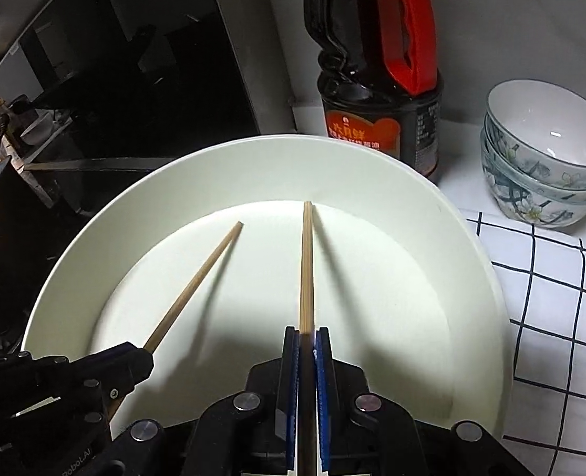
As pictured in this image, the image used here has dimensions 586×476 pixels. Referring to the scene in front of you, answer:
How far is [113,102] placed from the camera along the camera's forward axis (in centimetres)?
35.6

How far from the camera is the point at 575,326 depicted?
158mm

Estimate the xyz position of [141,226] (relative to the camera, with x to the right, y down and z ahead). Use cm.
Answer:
(-12.7, -1.2, 25.1)

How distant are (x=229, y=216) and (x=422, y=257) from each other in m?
0.156

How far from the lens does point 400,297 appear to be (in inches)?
7.41

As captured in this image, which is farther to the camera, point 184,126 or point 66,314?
point 184,126

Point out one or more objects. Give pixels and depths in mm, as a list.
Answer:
- checked cloth (581, 305): 161 mm
- plate (476, 305): 133 mm
- dark sauce bottle (376, 48): 189 mm

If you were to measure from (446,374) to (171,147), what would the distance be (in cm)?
38.1

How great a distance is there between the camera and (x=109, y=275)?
239mm

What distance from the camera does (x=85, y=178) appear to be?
1.559 feet

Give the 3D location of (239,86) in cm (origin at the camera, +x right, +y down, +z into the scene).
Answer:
(-4.9, -14.1, 27.4)

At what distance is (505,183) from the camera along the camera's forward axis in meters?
0.199

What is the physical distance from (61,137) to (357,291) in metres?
1.008

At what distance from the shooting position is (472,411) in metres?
0.110

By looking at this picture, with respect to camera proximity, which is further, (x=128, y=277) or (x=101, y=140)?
(x=101, y=140)

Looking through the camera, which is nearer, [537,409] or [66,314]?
[537,409]

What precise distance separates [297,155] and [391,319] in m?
0.130

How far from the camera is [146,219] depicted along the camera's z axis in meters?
0.251
